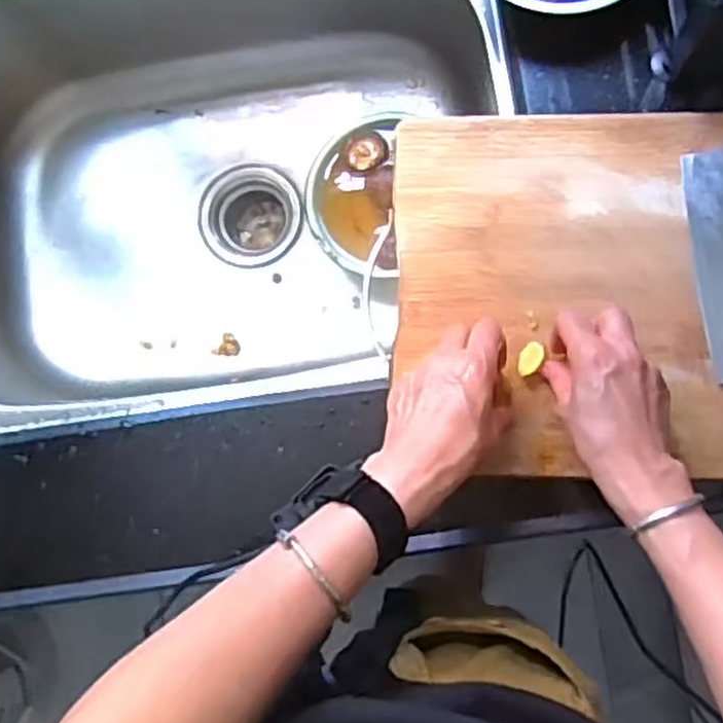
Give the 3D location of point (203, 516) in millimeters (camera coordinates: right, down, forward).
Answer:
(-118, 116, 604)

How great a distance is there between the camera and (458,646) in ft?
1.716

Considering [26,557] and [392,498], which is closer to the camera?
[392,498]

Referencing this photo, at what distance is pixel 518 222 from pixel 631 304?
0.104m

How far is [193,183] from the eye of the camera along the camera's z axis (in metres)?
0.831

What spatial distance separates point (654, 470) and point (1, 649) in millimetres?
1173

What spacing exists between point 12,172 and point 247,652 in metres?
0.639

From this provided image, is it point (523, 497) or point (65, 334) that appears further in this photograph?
point (523, 497)

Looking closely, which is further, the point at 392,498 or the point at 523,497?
the point at 523,497

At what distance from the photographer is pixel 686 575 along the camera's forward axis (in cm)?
41.3

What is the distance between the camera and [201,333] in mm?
828

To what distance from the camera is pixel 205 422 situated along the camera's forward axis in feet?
1.983

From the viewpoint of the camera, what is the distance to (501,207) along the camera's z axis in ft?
1.849

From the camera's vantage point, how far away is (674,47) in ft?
1.793

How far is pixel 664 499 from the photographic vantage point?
17.23 inches

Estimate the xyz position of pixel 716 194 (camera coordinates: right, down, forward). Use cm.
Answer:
(26.5, -12.4, 53.7)

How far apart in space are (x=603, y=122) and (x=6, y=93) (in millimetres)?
596

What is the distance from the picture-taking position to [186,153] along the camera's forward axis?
2.735 feet

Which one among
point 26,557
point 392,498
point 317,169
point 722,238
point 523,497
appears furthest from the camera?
point 523,497

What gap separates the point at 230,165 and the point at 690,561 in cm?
62.1

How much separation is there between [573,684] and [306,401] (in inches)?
10.55

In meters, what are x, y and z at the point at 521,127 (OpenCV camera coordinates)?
(0.124, -0.182, 0.570)

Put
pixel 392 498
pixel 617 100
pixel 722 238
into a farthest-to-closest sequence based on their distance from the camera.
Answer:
pixel 617 100 → pixel 722 238 → pixel 392 498
